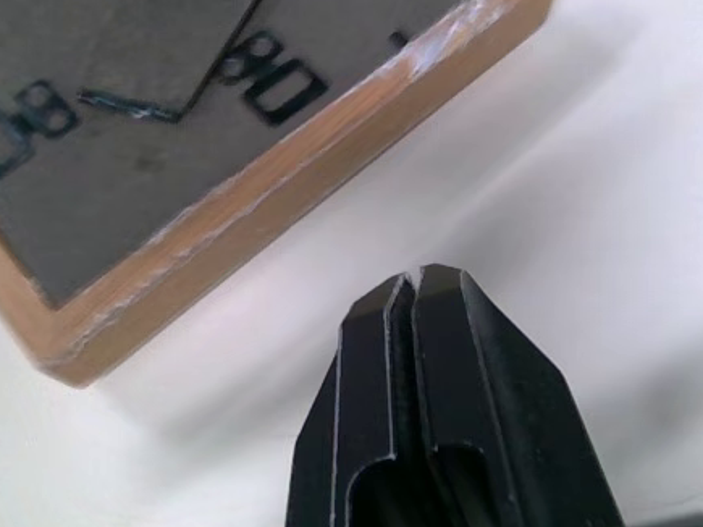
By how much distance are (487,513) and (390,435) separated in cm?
1.2

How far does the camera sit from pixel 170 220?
141 millimetres

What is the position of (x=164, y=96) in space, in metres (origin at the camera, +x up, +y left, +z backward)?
(0.040, 0.045, -0.151)

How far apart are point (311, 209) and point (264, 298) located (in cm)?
2.6

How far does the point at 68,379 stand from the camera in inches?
5.40

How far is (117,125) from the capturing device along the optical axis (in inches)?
5.86

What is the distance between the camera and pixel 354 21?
0.543 feet

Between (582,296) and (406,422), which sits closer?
(406,422)

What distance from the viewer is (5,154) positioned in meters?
0.147

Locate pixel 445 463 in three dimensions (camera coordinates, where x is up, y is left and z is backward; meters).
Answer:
(-0.020, -0.009, -0.063)

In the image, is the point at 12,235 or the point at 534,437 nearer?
the point at 534,437

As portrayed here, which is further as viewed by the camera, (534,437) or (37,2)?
(37,2)

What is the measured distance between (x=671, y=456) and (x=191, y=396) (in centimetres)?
10.7

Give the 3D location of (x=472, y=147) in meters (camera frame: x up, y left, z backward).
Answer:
(0.031, -0.033, -0.172)

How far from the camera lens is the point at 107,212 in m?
0.139

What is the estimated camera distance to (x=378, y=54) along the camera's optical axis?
0.160m

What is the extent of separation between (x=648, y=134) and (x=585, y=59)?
3.0 centimetres

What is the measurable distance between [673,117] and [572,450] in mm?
139

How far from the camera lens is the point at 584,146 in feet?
0.553

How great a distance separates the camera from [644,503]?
13.3cm

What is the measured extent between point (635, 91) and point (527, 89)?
30mm
